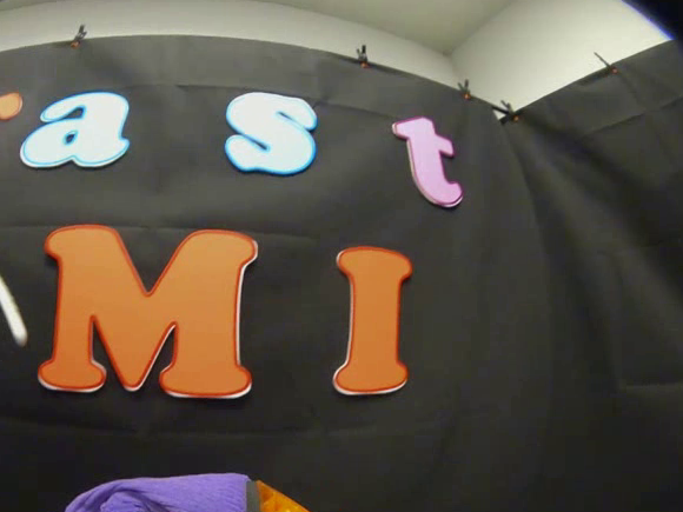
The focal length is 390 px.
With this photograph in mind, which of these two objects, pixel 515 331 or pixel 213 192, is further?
pixel 515 331

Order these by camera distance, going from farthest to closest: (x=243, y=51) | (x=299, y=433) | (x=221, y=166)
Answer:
1. (x=243, y=51)
2. (x=221, y=166)
3. (x=299, y=433)

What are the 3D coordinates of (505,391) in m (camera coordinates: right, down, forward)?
(0.446, 0.355, 0.851)

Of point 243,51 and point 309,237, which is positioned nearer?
point 309,237

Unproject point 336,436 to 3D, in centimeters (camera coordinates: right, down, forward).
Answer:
(0.7, 37.1, 62.5)

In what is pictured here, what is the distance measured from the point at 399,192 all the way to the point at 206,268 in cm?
49.6

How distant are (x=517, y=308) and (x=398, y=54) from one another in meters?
1.16

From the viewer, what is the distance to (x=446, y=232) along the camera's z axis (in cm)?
90.7

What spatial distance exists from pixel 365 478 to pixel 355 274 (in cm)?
45.9

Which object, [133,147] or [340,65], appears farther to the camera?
[340,65]

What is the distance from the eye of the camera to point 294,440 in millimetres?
589

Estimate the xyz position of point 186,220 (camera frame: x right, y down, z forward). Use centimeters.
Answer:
(-27.0, -7.8, 62.9)

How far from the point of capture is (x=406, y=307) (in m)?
0.78

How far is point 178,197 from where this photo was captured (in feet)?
2.10

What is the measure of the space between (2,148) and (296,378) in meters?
0.80

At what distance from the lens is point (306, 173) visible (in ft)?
2.56

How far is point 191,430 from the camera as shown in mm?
518

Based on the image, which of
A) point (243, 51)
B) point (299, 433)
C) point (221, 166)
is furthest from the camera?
point (243, 51)

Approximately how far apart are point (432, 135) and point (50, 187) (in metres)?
0.96

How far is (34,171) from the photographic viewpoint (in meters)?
0.53

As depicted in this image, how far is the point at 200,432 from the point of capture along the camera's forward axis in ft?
1.72

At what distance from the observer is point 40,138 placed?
55.7 centimetres

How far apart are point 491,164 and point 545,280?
43.0cm
